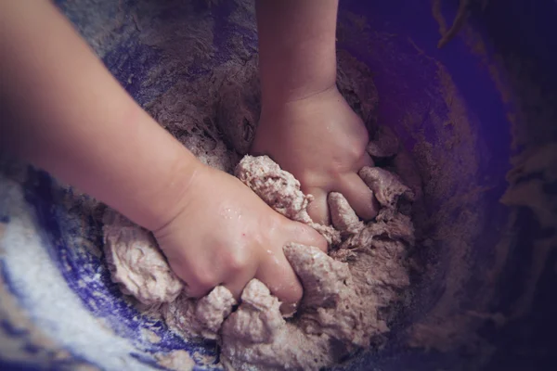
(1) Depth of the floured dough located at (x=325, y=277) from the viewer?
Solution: 11.8 inches
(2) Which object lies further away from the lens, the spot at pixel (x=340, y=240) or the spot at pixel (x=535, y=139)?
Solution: the spot at pixel (x=340, y=240)
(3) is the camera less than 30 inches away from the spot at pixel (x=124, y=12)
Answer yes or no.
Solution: yes
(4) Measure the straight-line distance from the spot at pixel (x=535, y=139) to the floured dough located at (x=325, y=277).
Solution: 5.3 inches
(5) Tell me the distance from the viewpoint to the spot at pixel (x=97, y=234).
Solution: 12.4 inches
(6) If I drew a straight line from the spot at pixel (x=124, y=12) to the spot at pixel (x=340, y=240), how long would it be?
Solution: 8.1 inches
